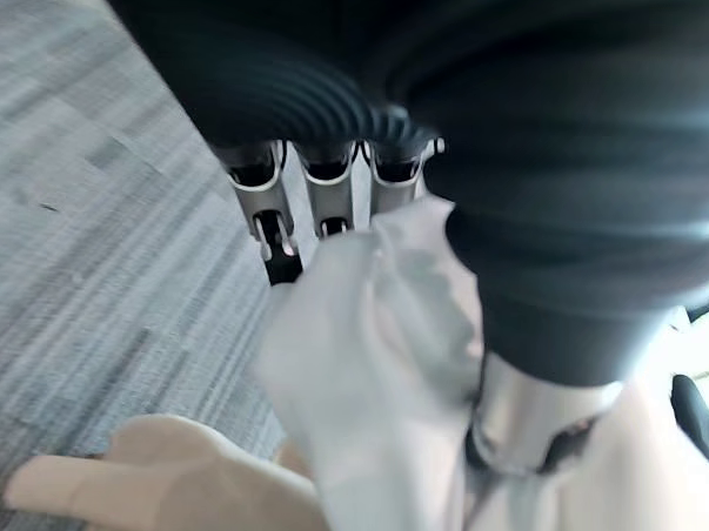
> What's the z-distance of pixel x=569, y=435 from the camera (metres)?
0.077 m
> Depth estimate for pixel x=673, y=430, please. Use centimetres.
8.5 cm
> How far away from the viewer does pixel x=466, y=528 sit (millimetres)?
82 mm
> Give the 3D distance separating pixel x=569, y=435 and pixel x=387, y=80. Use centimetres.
8.2 cm
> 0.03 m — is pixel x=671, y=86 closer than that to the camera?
no
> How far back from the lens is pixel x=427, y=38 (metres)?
0.053 m
